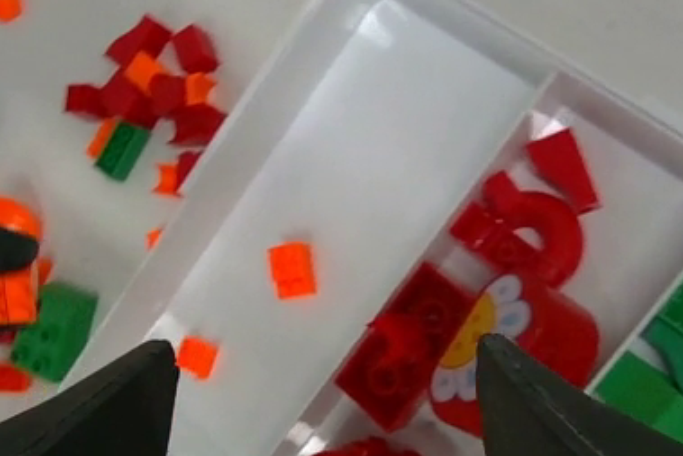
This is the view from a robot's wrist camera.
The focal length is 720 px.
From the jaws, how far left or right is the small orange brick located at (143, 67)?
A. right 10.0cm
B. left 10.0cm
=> B.
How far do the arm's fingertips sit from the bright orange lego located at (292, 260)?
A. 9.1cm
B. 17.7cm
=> B.
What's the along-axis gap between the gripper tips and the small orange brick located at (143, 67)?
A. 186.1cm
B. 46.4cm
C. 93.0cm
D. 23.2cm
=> D.
